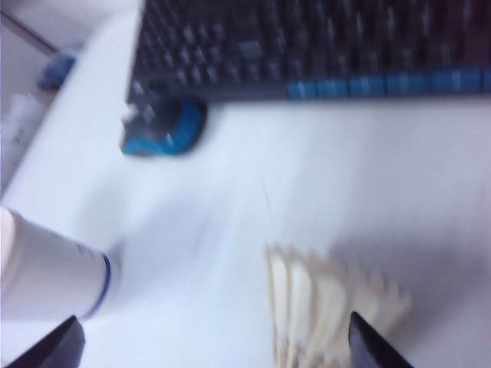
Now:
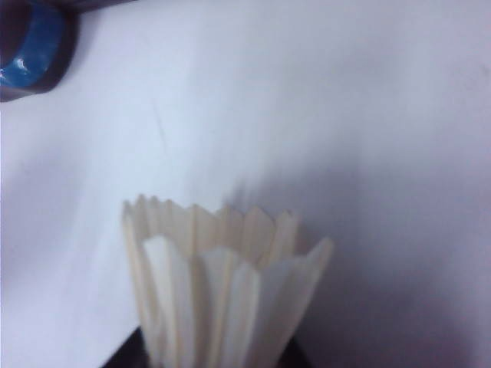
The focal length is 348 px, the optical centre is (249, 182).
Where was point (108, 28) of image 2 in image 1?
[231, 123]
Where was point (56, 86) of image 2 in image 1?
[189, 155]
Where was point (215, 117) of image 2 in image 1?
[305, 195]
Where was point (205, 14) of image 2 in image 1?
[302, 127]
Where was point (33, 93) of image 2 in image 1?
[171, 158]
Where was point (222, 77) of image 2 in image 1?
[311, 171]
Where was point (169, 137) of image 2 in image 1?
[272, 203]
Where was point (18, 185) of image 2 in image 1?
[155, 219]
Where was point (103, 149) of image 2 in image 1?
[223, 205]
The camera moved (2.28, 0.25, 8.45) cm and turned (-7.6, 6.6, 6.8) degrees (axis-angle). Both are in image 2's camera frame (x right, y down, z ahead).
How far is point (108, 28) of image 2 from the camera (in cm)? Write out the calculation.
In image 1: (231, 123)
Lens distortion: small
Corrected for the turn = (231, 123) rotated by (7.6, -6.6, -6.8) degrees = (179, 78)
Disparity in x = 179 - 108 = 71 px
Pixels from centre = 179 - 249 = -70 px
Depth = (focal length * move right - pixels from centre * move ahead) / disparity = (348 * 2.28 - (-70) * 8.45) / 71 = (793.44 - (-591.5)) / 71 = 1384.94 / 71 = 19.5 cm
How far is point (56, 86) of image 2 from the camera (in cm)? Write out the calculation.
In image 1: (189, 155)
Lens distortion: small
Corrected for the turn = (189, 155) rotated by (7.6, -6.6, -6.8) degrees = (139, 117)
Disparity in x = 139 - 56 = 83 px
Pixels from centre = 139 - 249 = -110 px
Depth = (focal length * move right - pixels from centre * move ahead) / disparity = (348 * 2.28 - (-110) * 8.45) / 83 = (793.44 - (-929.5)) / 83 = 1722.94 / 83 = 20.8 cm
